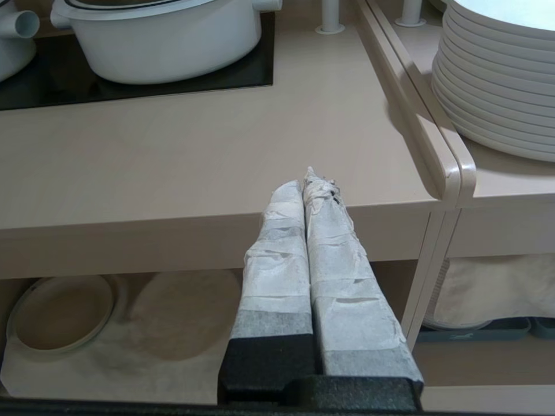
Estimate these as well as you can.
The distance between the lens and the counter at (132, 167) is 43.3 centimeters.
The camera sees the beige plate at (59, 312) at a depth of 77.5 centimeters.
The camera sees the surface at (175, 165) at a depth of 42.7 centimeters.
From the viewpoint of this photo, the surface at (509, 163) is 37.2 centimeters away.
